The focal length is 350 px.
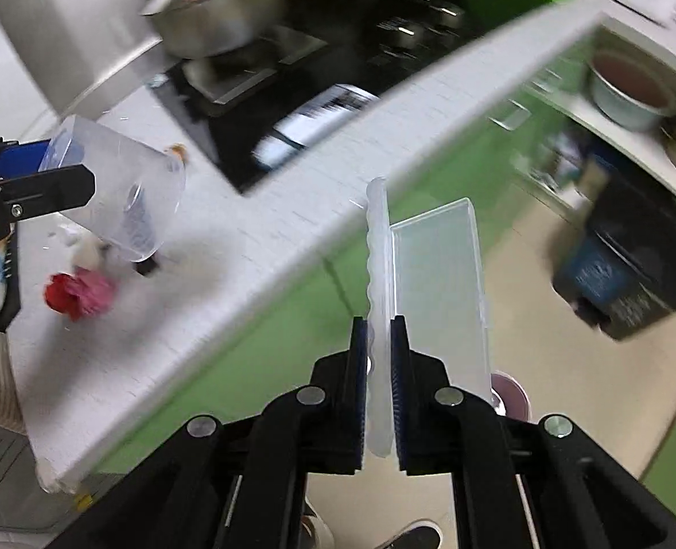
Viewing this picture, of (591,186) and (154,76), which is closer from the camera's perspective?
(154,76)

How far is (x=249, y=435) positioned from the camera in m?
0.08

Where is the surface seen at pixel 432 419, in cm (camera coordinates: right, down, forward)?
(2.2, 3.5, 7.7)

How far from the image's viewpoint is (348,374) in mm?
93

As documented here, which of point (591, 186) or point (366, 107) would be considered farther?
point (591, 186)

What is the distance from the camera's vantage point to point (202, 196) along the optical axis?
36.0 cm

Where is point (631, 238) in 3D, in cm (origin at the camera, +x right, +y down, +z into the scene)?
(71.0, -7.1, 63.9)

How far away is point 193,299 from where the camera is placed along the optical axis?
0.31 m

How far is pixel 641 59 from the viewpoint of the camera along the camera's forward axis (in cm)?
64.4

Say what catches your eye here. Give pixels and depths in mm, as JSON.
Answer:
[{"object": "cup", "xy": [116, 190], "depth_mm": 144}, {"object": "white counter", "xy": [237, 283], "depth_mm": 306}, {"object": "translucent plastic clamshell box", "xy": [432, 283], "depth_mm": 176}, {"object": "dark trash bin", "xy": [632, 265], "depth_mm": 621}]

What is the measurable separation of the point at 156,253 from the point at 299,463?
0.33 meters

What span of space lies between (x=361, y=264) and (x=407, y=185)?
0.395 ft

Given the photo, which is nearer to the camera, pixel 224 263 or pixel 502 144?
pixel 224 263

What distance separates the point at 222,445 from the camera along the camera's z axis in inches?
2.77

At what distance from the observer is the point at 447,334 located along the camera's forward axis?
16.7 cm

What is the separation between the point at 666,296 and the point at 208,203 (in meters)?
0.95

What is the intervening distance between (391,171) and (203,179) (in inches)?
8.28

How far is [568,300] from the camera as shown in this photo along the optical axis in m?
0.97
